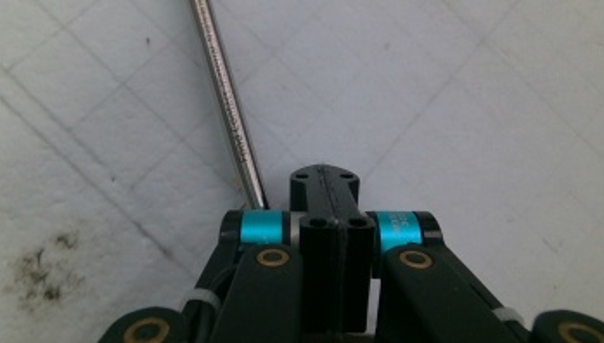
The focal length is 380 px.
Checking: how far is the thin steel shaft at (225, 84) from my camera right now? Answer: 4.4 inches
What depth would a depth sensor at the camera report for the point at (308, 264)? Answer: 3.0 inches
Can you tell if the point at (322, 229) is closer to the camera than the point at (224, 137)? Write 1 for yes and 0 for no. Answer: 1
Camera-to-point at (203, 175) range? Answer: 4.3 inches
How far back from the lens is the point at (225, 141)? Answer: 4.4 inches
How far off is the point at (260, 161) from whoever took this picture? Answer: 4.5 inches
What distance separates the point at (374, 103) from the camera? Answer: 4.9 inches
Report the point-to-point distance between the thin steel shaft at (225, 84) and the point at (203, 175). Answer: 1.1 inches
